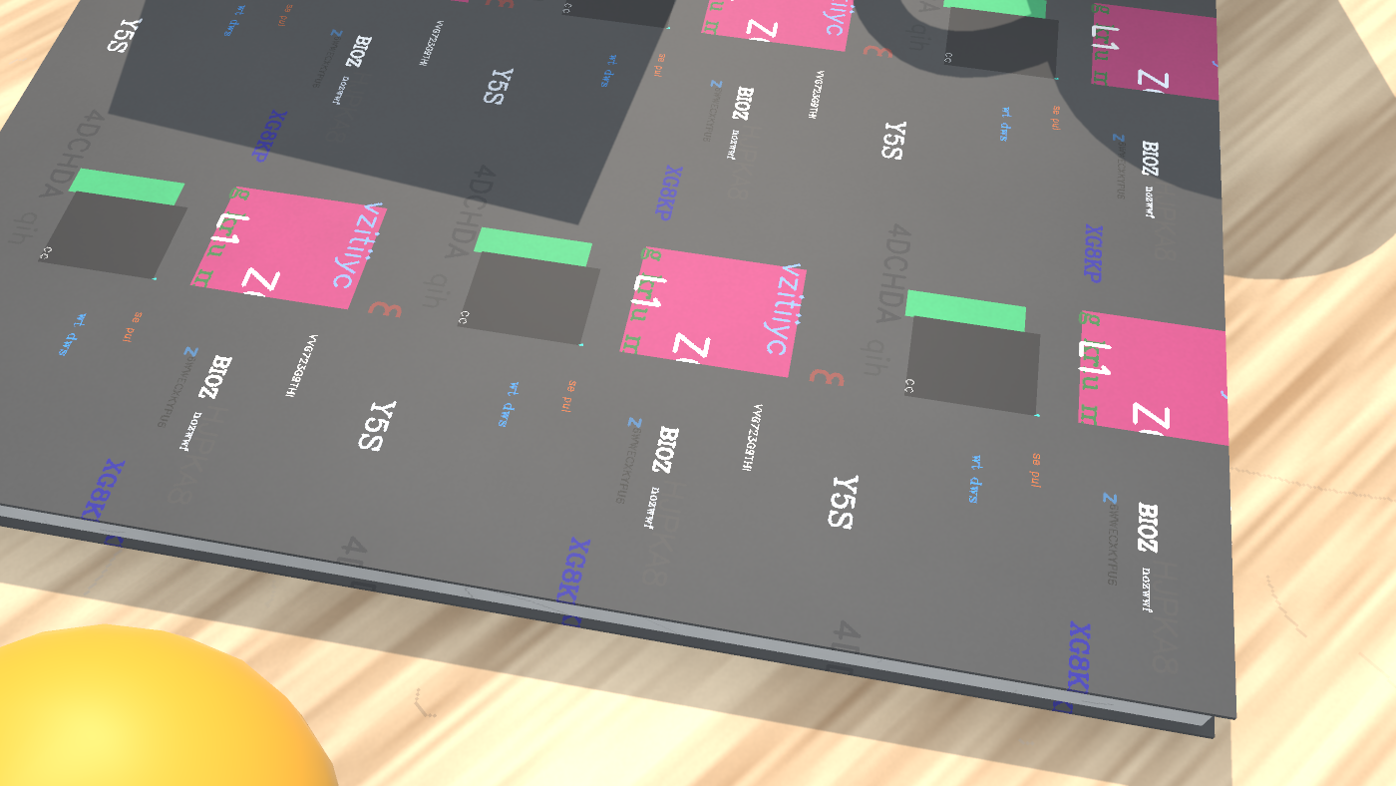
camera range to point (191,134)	0.26 metres.
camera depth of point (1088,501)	0.22 metres.
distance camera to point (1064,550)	0.21 metres.
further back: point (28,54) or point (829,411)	Point (28,54).
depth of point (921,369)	0.23 metres.
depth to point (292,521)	0.22 metres.
